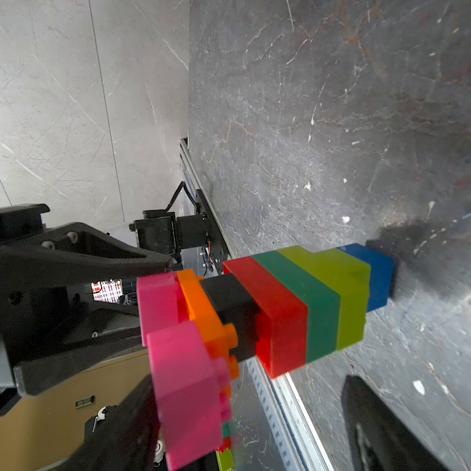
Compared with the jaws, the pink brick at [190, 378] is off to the left.
